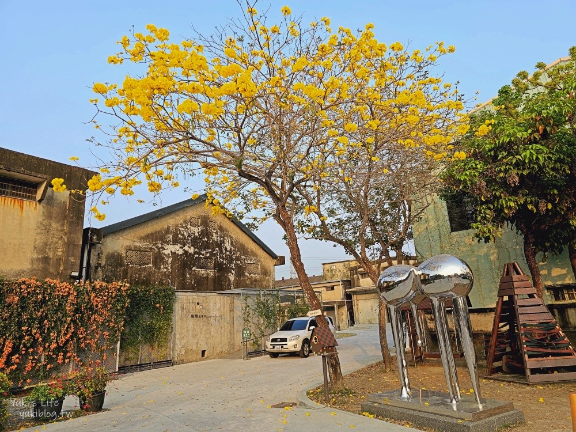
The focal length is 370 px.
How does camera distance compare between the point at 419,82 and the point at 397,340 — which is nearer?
the point at 397,340

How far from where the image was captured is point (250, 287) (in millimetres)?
21172

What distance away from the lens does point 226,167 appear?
320 inches

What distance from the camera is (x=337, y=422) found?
18.5 ft

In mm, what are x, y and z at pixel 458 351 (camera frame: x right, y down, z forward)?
(5334, 4233, 11586)

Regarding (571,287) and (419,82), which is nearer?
(419,82)

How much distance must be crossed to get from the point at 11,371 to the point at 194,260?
361 inches

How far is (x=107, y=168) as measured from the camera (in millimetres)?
7195

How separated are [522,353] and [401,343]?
349 cm

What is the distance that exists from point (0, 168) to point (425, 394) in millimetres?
13377

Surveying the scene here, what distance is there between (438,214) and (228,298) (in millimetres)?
10210

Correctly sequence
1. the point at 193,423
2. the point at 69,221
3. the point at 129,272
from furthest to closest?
the point at 129,272
the point at 69,221
the point at 193,423

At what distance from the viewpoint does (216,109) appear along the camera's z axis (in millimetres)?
6660

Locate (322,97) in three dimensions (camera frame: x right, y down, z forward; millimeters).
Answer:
(723, -2510, 7801)

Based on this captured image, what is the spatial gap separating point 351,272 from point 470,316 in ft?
90.0

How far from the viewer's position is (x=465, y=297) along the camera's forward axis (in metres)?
5.72

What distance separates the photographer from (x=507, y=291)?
8414 mm

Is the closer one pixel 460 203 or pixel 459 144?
pixel 459 144

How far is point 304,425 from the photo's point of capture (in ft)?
18.3

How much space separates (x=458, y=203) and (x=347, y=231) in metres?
4.72

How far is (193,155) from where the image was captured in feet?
26.2

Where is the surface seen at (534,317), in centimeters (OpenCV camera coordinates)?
(538, 220, 805)

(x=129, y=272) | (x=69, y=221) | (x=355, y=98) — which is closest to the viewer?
(x=355, y=98)
